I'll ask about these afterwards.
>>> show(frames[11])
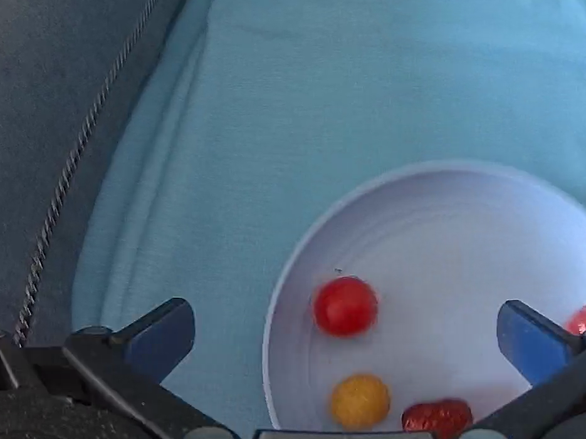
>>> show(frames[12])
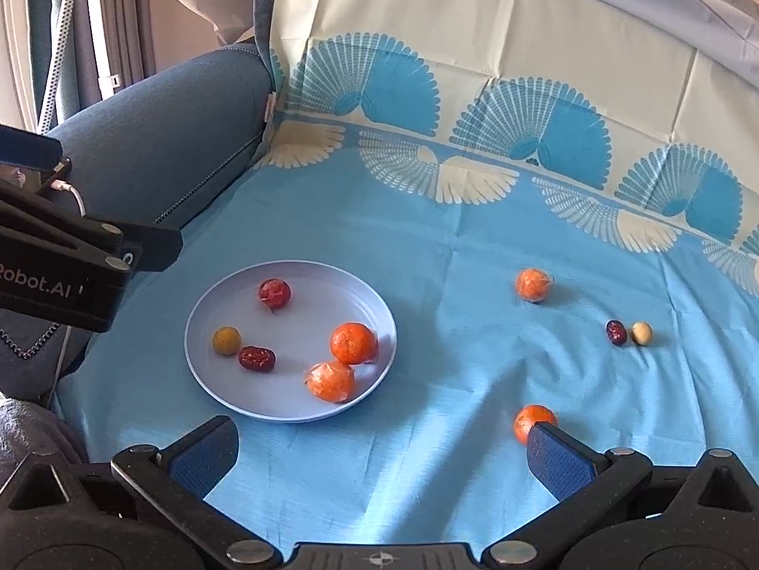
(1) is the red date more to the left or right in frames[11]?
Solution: right
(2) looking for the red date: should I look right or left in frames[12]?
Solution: left
